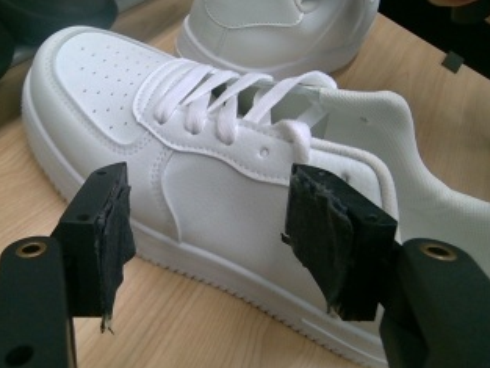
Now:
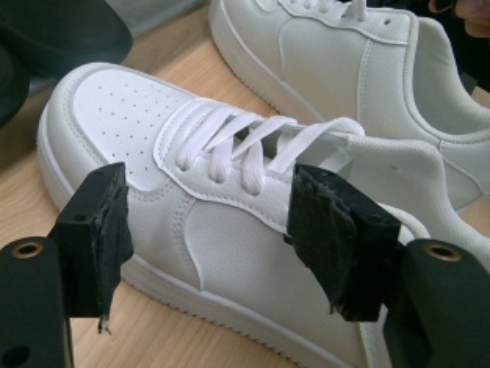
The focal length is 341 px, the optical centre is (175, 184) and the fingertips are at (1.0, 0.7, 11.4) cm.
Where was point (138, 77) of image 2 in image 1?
[120, 40]
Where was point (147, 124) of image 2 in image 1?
[128, 82]
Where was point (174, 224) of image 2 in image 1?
[152, 175]
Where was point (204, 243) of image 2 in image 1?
[181, 193]
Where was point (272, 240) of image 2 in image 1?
[247, 189]
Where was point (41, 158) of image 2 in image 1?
[25, 119]
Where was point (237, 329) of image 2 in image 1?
[216, 284]
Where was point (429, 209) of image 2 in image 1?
[399, 161]
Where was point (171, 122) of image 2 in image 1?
[150, 80]
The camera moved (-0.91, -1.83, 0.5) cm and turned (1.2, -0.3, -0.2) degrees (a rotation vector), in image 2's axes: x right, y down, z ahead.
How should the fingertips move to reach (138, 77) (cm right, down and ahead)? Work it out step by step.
Match in image 1: (120, 40)
Lens distortion: small
Corrected for the turn = (120, 40) rotated by (-1.2, 0.3, 0.2) degrees = (123, 48)
Shift in y = 48 - 77 = -29 px
Pixels from centre = 48 - 184 = -136 px
Depth = (focal length * move down - pixels from centre * move ahead) / shift = (341 * (-1.83) - (-136) * 0.5) / (-29) = (-624.03 - (-68)) / (-29) = -556.03 / (-29) = 19.2 cm
Right of the camera = (x - centre x) * depth / focal length = (138 - 175) * 19.2 / 341 = -2.1 cm
Down from the camera = (y - centre y) * depth / focal length = (77 - 184) * 19.2 / 341 = -6.0 cm
From the fingertips = (right, down, depth) - fingertips = (-2.1, -6.0, 19.2) - (1.0, 0.7, 11.4) = (-3.1, -6.7, 7.8) cm
Between the fingers? no
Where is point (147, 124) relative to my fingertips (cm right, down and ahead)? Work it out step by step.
Match in image 1: (128, 82)
Lens distortion: small
Corrected for the turn = (128, 82) rotated by (-1.2, 0.3, 0.2) degrees = (130, 90)
Shift in y = 90 - 124 = -34 px
Pixels from centre = 90 - 184 = -94 px
Depth = (focal length * move down - pixels from centre * move ahead) / shift = (341 * (-1.83) - (-94) * 0.5) / (-34) = (-624.03 - (-47)) / (-34) = -577.03 / (-34) = 17.0 cm
Right of the camera = (x - centre x) * depth / focal length = (147 - 175) * 17.0 / 341 = -1.4 cm
Down from the camera = (y - centre y) * depth / focal length = (124 - 184) * 17.0 / 341 = -3.0 cm
From the fingertips = (right, down, depth) - fingertips = (-1.4, -3.0, 17.0) - (1.0, 0.7, 11.4) = (-2.4, -3.7, 5.6) cm
Between the fingers? no
